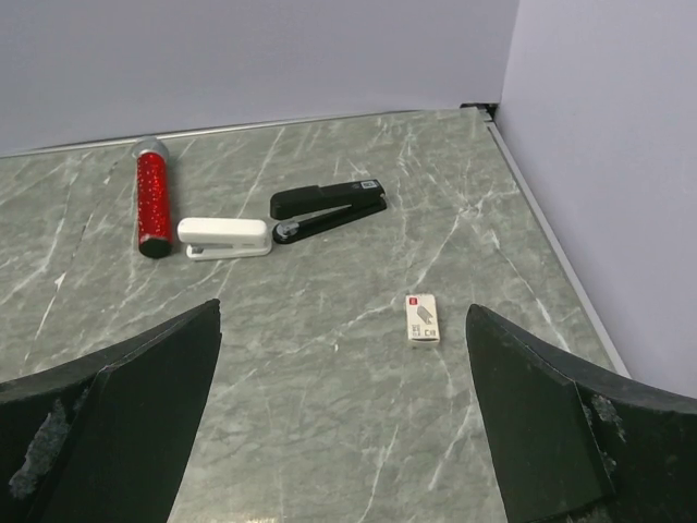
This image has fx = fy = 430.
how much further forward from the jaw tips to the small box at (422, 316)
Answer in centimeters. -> ~15.7 cm.
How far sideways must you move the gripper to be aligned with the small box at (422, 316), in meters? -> Right by 0.071 m.
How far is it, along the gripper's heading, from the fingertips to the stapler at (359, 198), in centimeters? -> ~32.8 cm.
